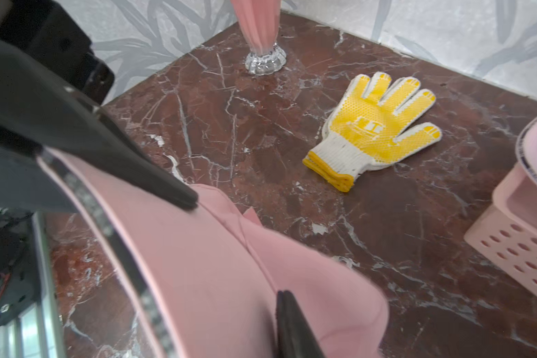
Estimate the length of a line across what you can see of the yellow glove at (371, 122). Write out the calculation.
True size ≈ 23.7 cm
Endpoints: (303, 161), (429, 90)
Apparent size = √((429 - 303)² + (161 - 90)²) = 145 px
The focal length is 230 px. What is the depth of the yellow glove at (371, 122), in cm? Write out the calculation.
Distance from the camera = focal length · true size / apparent size = 230 · 23.7 / 145 = 37.6 cm
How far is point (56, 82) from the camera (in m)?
0.079
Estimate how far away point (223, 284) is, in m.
0.076
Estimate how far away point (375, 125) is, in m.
0.358
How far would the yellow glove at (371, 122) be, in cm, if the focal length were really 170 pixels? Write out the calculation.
Distance from the camera = focal length · true size / apparent size = 170 · 23.7 / 145 = 27.8 cm
